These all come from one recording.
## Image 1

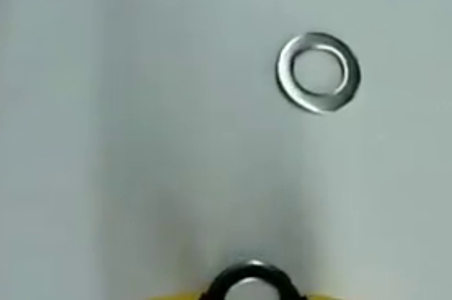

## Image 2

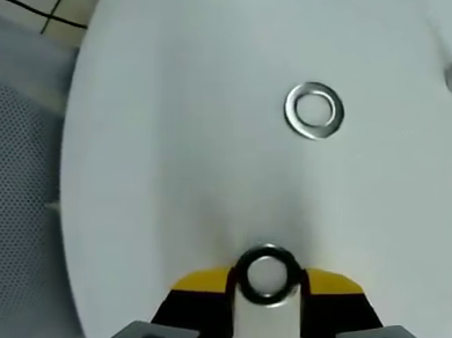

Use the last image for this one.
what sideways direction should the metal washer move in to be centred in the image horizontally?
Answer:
left
